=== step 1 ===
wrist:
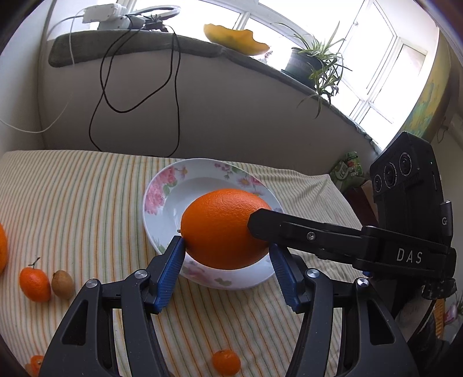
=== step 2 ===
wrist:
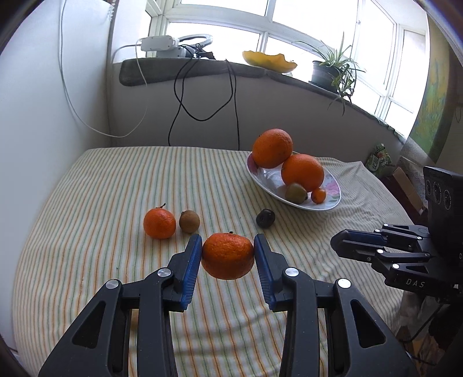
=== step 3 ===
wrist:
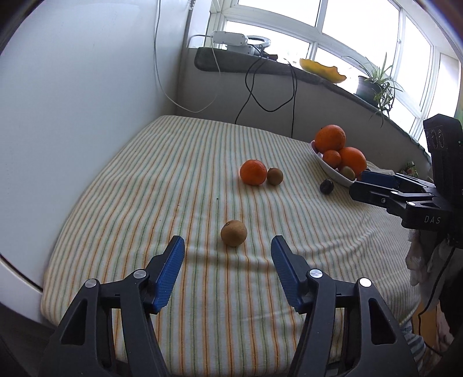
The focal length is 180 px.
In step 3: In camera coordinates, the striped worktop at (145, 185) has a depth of 20.8 cm.
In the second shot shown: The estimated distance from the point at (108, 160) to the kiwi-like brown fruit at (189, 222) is 22.9 cm.
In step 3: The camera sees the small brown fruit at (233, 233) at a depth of 15.7 cm.
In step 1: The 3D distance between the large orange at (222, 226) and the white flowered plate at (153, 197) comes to 10.5 cm.
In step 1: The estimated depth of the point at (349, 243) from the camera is 6.3 cm.
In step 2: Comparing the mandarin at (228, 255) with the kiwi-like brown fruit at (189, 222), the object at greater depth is the kiwi-like brown fruit.
